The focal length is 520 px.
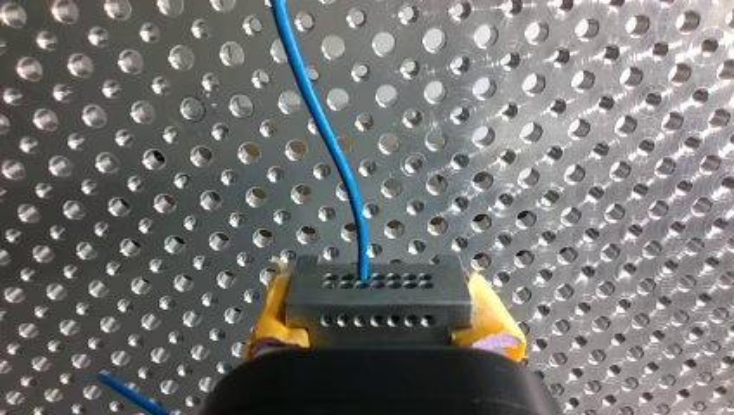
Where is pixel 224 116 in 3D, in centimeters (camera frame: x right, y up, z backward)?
(-6.0, 4.4, -21.7)

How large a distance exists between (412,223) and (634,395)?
0.160m

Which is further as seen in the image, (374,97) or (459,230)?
(459,230)

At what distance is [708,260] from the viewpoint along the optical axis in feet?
0.828

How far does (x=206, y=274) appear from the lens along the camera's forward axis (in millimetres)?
246

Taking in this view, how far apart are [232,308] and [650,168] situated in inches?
7.98

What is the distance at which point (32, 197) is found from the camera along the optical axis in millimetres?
228

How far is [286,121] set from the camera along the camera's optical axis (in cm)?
21.8

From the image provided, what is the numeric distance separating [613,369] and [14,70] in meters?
0.313

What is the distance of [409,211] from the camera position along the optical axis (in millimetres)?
237

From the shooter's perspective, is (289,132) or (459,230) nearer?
(289,132)

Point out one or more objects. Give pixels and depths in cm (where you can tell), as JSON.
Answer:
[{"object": "blue cable", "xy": [334, 156]}, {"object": "connector", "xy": [378, 300], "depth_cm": 11.6}, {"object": "table", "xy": [606, 130], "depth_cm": 22.4}]

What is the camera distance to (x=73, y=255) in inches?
9.44

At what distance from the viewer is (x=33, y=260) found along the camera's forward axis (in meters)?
0.240

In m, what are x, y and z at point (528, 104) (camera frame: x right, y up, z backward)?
(0.067, 0.049, -0.218)

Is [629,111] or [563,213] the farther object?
[563,213]

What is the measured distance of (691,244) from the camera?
0.249 m

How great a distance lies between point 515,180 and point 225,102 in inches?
5.06
